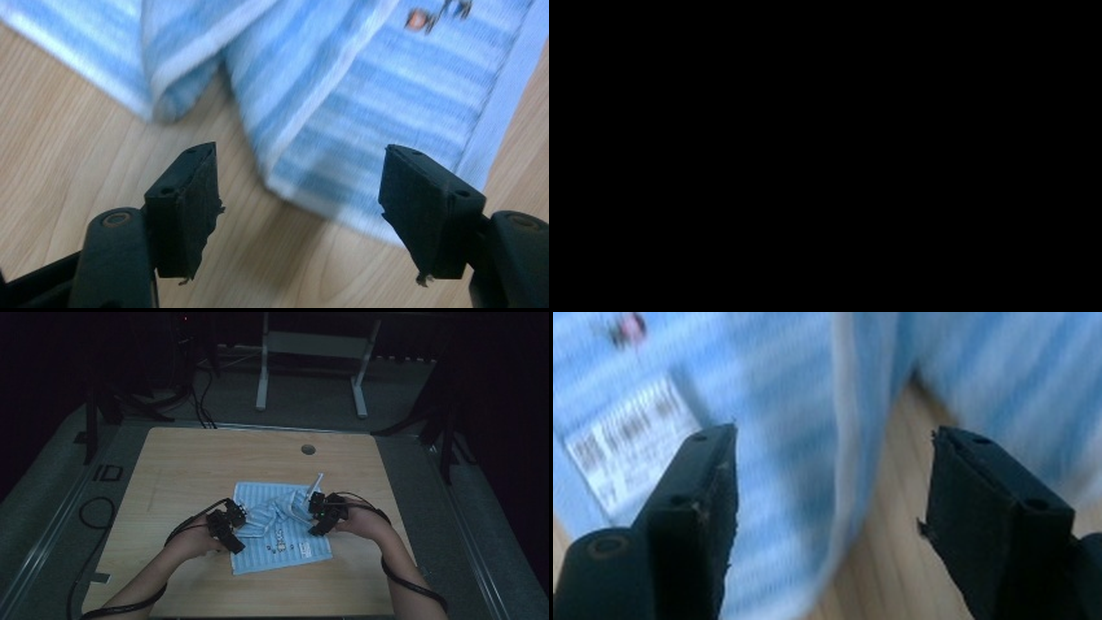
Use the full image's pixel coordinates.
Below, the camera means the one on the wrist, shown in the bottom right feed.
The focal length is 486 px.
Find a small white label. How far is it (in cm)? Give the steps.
Location: (632, 444)
Endpoints: (586, 481), (689, 411)
Size in pixels = √((689 − 586)² + (481 − 411)²) = 125 px
Physical size ≈ 3.9 cm
Distance = focal length × physical size ÷ size in pixels = 486 × 3.9 ÷ 125 = 15.2 cm
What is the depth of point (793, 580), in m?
0.152
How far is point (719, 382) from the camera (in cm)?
14.5
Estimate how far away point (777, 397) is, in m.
0.146
